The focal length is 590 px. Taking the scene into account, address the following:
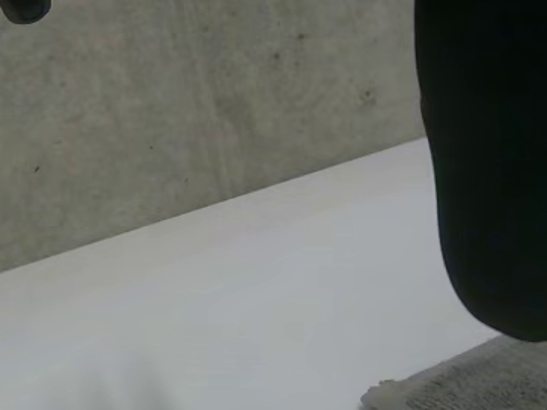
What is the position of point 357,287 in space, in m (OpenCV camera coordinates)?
(0.059, 0.059, 0.432)

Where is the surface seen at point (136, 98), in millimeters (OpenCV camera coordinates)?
(-156, -121, 662)

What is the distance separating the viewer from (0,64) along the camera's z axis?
598mm

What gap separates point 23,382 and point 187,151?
0.362 metres

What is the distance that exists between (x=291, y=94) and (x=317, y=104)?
3.8cm

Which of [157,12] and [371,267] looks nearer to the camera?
[371,267]

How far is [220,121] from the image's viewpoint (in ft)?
2.318

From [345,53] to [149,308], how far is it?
440mm

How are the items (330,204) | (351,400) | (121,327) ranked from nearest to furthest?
(351,400), (121,327), (330,204)

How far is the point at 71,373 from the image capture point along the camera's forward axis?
1.294 feet

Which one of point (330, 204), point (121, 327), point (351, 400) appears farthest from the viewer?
point (330, 204)

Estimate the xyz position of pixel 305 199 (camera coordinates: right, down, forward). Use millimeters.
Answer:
(33, -6, 662)

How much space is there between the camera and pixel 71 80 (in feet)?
2.067

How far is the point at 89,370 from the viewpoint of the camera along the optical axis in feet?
1.292

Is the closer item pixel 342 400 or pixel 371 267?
pixel 342 400

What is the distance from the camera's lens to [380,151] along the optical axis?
31.18 inches

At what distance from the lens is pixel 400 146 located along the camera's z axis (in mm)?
796

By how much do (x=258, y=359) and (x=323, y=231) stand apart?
0.682 feet

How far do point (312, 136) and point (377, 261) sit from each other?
0.322m

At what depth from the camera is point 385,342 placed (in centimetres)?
35.8

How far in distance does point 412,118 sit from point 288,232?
327 mm

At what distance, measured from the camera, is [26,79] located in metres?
0.611
